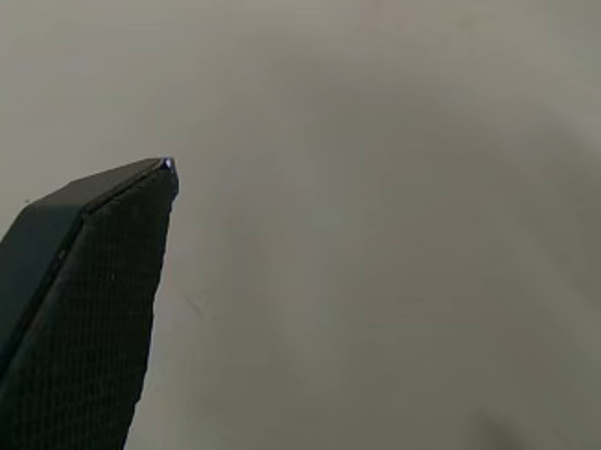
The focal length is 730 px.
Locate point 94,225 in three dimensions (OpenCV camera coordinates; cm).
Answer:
(-2.1, 0.0, 7.8)

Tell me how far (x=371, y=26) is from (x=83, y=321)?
0.538 feet

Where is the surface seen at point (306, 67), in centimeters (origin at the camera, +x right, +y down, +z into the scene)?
(0.2, -4.5, 20.7)

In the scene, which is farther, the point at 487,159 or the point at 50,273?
the point at 487,159

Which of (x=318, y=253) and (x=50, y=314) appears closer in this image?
(x=50, y=314)

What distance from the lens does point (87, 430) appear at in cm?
7.5

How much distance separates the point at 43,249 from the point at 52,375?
0.040 feet

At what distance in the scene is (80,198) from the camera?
0.268 ft

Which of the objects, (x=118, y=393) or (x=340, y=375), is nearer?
(x=118, y=393)

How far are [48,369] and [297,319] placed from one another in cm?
9.1

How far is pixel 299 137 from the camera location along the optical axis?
19.0 cm

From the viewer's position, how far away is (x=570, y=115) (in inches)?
7.41

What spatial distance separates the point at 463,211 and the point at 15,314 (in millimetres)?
124

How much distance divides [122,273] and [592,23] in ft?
0.583

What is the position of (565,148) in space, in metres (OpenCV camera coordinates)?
(0.068, -0.020, 0.182)

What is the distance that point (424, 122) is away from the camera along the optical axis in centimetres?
19.1

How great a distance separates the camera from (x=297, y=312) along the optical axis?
15.6 centimetres

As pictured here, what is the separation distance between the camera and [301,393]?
0.144 metres

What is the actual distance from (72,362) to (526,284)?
0.370 feet

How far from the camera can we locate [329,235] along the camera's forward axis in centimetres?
16.9

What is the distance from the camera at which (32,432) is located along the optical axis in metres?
0.065
